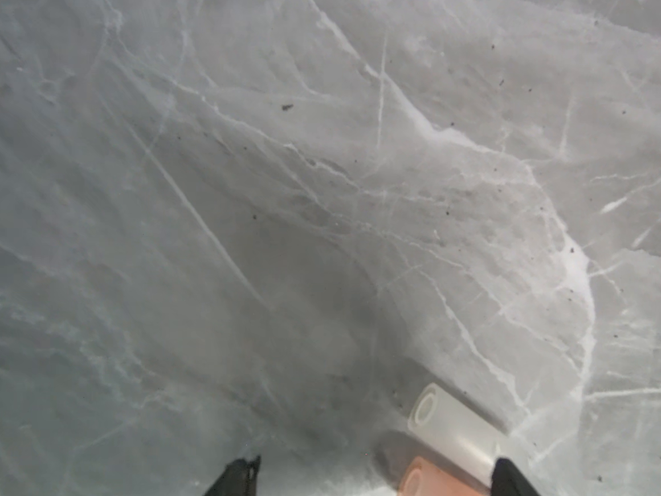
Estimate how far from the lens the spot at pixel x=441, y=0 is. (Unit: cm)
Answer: It's roughly 13.4 cm from the lens.
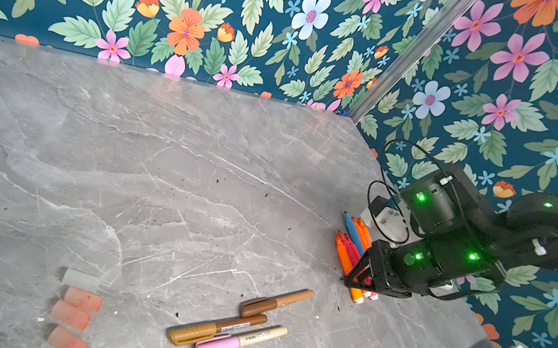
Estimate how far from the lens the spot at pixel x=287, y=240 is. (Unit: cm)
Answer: It's roughly 51.0 cm from the lens.
